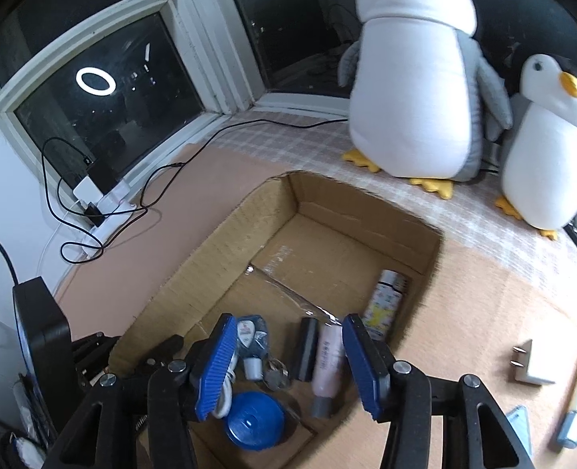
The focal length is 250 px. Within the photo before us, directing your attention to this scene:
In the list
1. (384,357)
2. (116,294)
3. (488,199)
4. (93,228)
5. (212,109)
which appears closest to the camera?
(384,357)

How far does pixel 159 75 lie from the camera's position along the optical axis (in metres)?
0.406

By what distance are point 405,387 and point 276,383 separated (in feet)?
0.460

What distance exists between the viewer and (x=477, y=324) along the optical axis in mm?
159

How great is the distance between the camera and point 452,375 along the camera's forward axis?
0.142 m

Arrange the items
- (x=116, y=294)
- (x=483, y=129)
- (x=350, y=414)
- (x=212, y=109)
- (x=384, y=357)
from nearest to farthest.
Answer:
(x=384, y=357) < (x=350, y=414) < (x=483, y=129) < (x=116, y=294) < (x=212, y=109)

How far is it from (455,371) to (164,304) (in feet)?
0.838

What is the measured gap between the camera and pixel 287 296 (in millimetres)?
219

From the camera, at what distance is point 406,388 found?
0.056 metres

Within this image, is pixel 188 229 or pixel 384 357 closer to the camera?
pixel 384 357

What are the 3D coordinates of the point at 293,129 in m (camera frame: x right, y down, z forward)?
(0.009, -0.190, 0.417)

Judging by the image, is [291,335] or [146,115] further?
[146,115]

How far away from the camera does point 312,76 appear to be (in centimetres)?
45.8

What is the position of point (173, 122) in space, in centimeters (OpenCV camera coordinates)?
(-26.7, -26.8, 49.2)

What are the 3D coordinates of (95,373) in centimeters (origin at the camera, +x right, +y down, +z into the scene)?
(-17.1, 11.7, 14.0)

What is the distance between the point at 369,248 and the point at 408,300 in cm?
6.3

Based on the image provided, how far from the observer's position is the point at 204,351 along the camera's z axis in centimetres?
8.1

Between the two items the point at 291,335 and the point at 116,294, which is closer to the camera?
the point at 291,335

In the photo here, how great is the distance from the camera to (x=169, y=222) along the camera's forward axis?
1.117 ft

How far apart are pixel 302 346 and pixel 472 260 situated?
186 millimetres

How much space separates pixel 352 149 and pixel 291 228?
156 mm

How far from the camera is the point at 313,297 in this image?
0.693 feet

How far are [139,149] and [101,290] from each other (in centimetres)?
32.3
